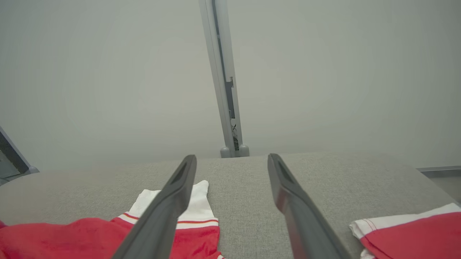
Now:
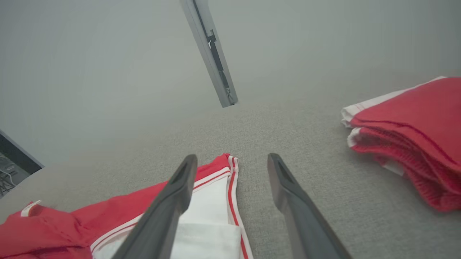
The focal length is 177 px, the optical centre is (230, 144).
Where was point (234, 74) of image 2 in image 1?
[244, 119]
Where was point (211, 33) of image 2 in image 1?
[230, 80]
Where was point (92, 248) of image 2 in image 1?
out of view
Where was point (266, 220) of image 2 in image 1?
out of view
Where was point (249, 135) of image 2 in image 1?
[253, 213]
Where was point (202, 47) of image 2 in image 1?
[218, 87]
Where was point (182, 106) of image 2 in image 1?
[186, 137]
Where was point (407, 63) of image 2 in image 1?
[409, 143]
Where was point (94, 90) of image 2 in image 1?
[102, 105]
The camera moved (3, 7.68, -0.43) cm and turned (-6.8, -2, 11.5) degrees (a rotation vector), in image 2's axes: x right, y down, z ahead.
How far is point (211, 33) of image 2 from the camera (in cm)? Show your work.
Match in image 1: (230, 80)
Lens distortion: small
Corrected for the turn = (230, 80) rotated by (6.8, 2, -11.5) degrees = (221, 56)
Parallax in y = 56 − 33 = 23 px
Pixels from centre = 56 − 144 = -88 px
Depth = (focal length × move down − pixels from centre × move ahead) / parallax = (177 × 7.68 − (-88) × (-0.43)) / 23 = (1359.36 − 37.84) / 23 = 1321.52 / 23 = 57.5 cm
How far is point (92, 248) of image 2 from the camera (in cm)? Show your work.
Match in image 1: out of view, so can't triangulate
Depth ≈ 17.2 cm
